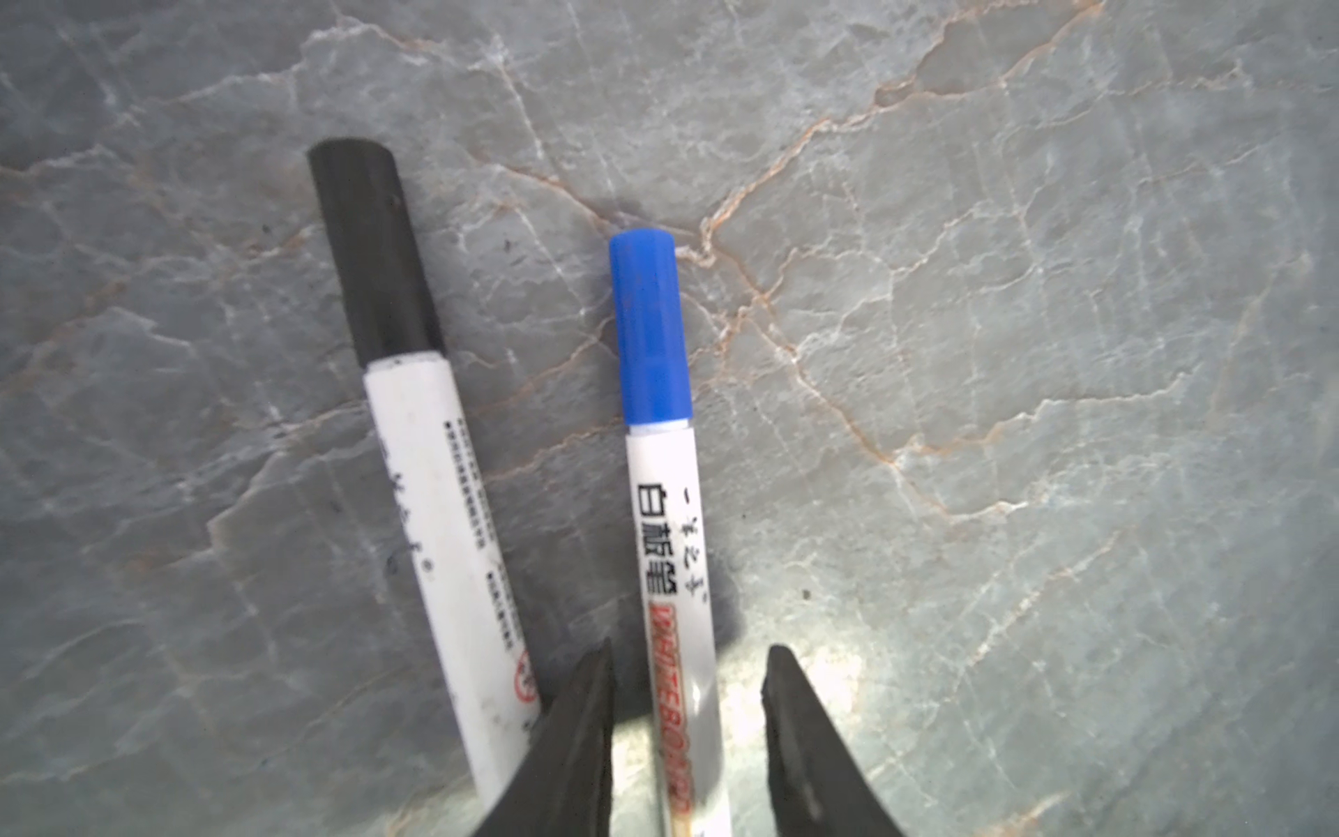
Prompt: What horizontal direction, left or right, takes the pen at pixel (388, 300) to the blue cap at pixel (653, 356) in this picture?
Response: right

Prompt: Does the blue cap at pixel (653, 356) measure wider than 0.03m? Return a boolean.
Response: false

